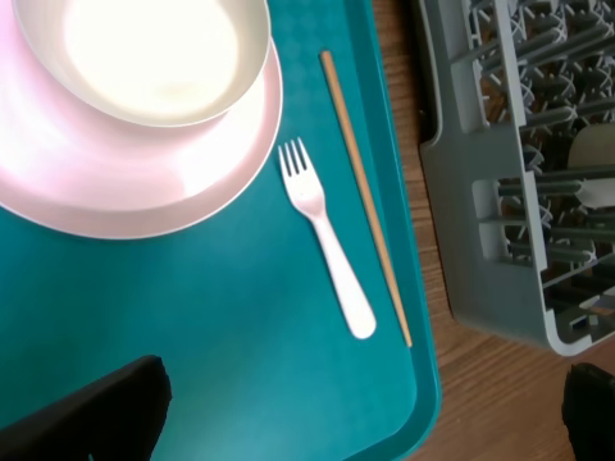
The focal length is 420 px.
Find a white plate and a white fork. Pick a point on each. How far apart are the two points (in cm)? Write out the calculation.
White plate: pixel (105, 178), depth ≈ 24.9 cm
White fork: pixel (305, 191), depth ≈ 29.9 cm
Offset across the image ≈ 11.3 cm
Depth offset = 29.9 − 24.9 = 5.0 cm
Distance = √(offset across the image² + depth offset²) = √(11.3² + 5.0²) = 12.4 cm
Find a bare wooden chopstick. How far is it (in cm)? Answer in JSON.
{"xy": [328, 62], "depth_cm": 30.1}
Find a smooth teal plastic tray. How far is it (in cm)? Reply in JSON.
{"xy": [208, 296], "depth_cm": 28.1}
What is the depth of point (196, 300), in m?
0.28
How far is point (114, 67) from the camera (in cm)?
24.8
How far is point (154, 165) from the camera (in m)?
0.26
